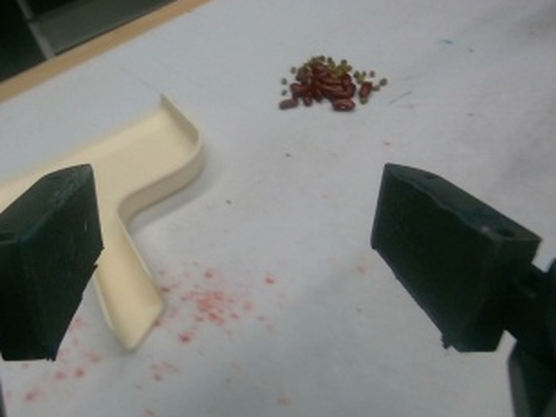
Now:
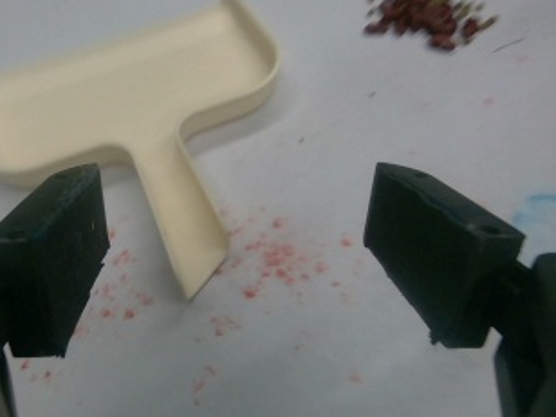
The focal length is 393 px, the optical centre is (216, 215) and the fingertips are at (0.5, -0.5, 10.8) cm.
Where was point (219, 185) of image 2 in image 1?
[158, 250]
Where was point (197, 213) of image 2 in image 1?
[136, 277]
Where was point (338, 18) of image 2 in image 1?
[257, 101]
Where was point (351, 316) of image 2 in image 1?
[277, 345]
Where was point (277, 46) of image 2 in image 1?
[198, 127]
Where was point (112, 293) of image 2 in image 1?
[66, 357]
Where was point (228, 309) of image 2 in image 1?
[166, 355]
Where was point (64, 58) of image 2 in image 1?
[31, 168]
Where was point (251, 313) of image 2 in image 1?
[187, 355]
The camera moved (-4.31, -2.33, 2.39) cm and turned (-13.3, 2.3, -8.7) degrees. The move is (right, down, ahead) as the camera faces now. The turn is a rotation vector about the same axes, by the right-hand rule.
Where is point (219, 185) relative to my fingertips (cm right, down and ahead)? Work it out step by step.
Match in image 1: (158, 250)
Lens distortion: small
Without the rotation = (158, 250) rotated by (13.3, -2.3, 8.7) degrees = (143, 148)
Disparity in x = 143 − 219 = -76 px
Pixels from centre = 143 − 216 = -73 px
Depth = (focal length × move right − pixels from centre × move ahead) / disparity = (393 × (-4.31) − (-73) × 2.39) / (-76) = (-1693.83 − (-174.47)) / (-76) = -1519.36 / (-76) = 20.0 cm
Right of the camera = (x − centre x) × depth / focal length = (219 − 216) × 20.0 / 393 = 0.2 cm
Down from the camera = (y − centre y) × depth / focal length = (185 − 215) × 20.0 / 393 = -1.5 cm
From the fingertips = (right, down, depth) − fingertips = (0.2, -1.5, 20.0) − (0.5, -0.5, 10.8) = (-0.3, -1.0, 9.2) cm
Between the fingers? no
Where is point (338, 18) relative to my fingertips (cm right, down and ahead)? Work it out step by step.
Match in image 1: (257, 101)
Lens distortion: small
Without the rotation = (257, 101) rotated by (13.3, -2.3, 8.7) degrees = (270, 1)
Disparity in x = 270 − 338 = -68 px
Pixels from centre = 270 − 216 = 54 px
Depth = (focal length × move right − pixels from centre × move ahead) / disparity = (393 × (-4.31) − 54 × 2.39) / (-68) = (-1693.83 − 129.06) / (-68) = -1822.89 / (-68) = 26.8 cm
Right of the camera = (x − centre x) × depth / focal length = (338 − 216) × 26.8 / 393 = 8.3 cm
Down from the camera = (y − centre y) × depth / focal length = (18 − 215) × 26.8 / 393 = -13.4 cm
From the fingertips = (right, down, depth) − fingertips = (8.3, -13.4, 26.8) − (0.5, -0.5, 10.8) = (7.8, -12.9, 16.0) cm
Between the fingers? no
